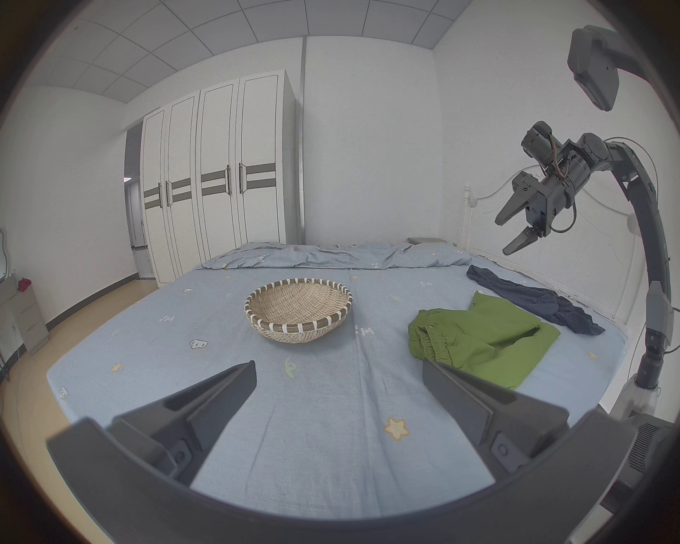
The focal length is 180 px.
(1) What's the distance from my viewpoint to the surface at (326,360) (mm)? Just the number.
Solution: 350
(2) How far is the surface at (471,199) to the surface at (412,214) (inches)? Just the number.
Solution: 27.3
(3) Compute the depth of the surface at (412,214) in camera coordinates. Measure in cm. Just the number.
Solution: 189.7
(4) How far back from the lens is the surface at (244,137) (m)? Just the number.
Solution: 1.136
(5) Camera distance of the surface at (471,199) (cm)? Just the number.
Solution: 127.5
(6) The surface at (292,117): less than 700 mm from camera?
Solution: no
